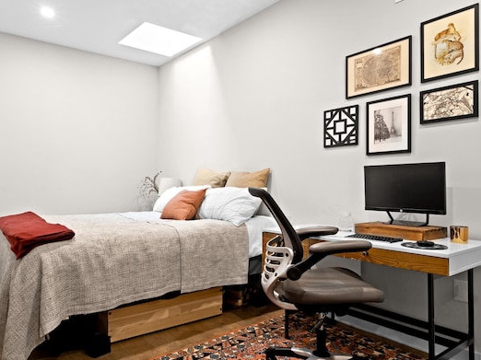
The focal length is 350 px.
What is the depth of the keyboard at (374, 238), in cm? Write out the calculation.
Edge pixels: (350, 234), (401, 241)
Physical size ≈ 31.5 cm
Size in the image = √((401 - 350)² + (241 - 234)²) = 51 px
Distance = focal length × physical size / size in the image = 350 × 31.5 / 51 = 216.2 cm
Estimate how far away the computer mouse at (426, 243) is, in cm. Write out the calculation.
Edge pixels: (417, 243), (435, 244)
Physical size ≈ 9.6 cm
Size in the image = √((435 - 417)² + (244 - 243)²) = 18 px
Distance = focal length × physical size / size in the image = 350 × 9.6 / 18 = 186.7 cm
